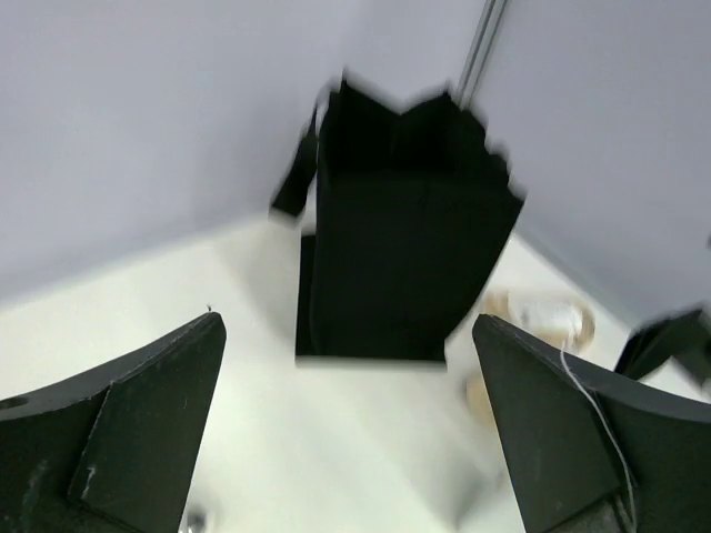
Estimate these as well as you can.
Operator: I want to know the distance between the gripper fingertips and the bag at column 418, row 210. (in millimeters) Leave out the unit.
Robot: 302
